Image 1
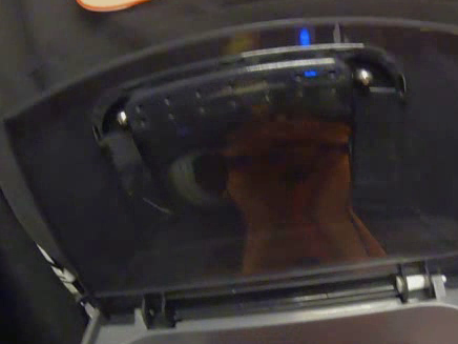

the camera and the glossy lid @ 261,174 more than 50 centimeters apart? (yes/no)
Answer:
no
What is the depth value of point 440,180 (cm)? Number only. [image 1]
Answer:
24.0
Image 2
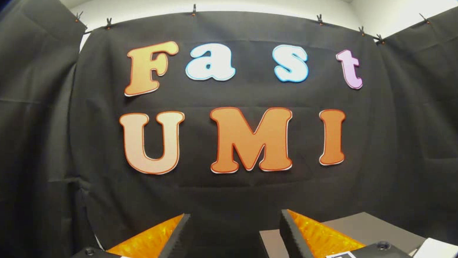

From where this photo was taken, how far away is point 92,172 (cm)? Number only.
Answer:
79.4
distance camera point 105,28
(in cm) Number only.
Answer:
92.4
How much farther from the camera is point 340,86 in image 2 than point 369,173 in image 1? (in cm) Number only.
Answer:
69.1
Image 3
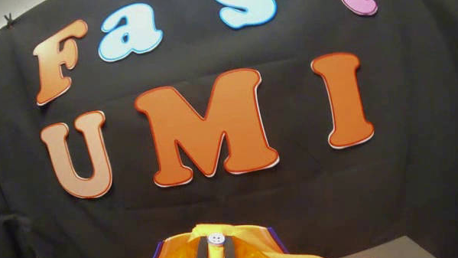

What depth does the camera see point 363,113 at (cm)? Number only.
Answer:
71.7
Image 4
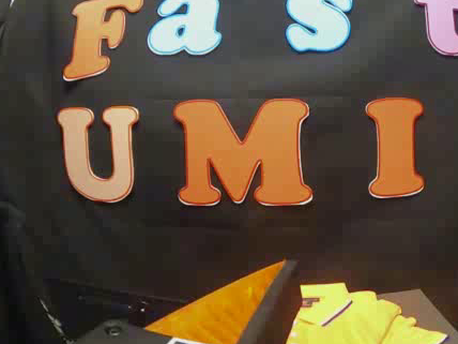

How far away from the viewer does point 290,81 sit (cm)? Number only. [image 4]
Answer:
95.3
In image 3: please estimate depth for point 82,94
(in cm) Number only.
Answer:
77.4
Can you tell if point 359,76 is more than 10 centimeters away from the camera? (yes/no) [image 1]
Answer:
yes
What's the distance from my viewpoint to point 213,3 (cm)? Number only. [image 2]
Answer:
130.7
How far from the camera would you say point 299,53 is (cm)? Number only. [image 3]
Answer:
72.7
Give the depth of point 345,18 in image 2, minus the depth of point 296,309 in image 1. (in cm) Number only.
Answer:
114.5
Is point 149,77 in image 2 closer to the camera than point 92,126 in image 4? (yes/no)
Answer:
yes
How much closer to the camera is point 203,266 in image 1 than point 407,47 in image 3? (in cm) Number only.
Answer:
40.9
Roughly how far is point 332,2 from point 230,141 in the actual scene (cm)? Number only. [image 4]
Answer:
57.2
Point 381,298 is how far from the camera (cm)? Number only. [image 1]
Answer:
26.4
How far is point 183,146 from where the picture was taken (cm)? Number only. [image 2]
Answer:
85.6
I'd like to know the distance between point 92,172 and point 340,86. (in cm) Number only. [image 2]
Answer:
145.2
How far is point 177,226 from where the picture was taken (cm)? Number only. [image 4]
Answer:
103.7
